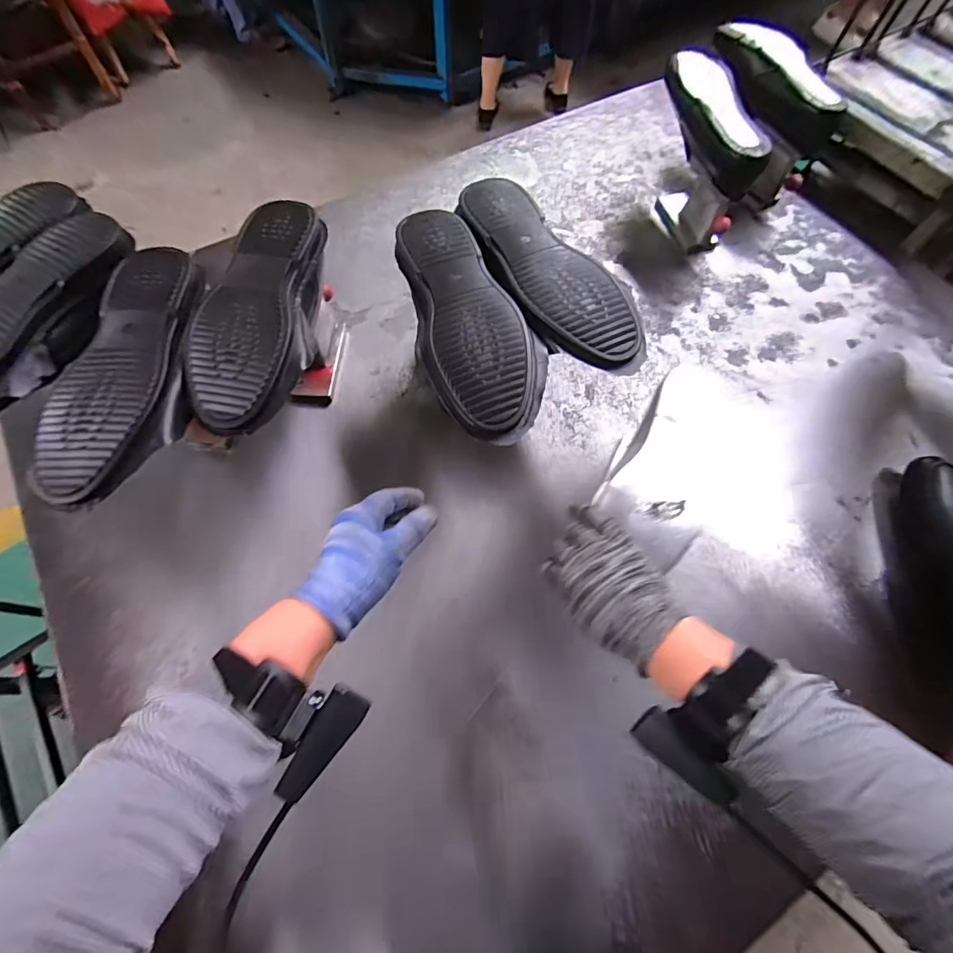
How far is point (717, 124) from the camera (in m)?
0.673
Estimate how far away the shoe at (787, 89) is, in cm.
77.2
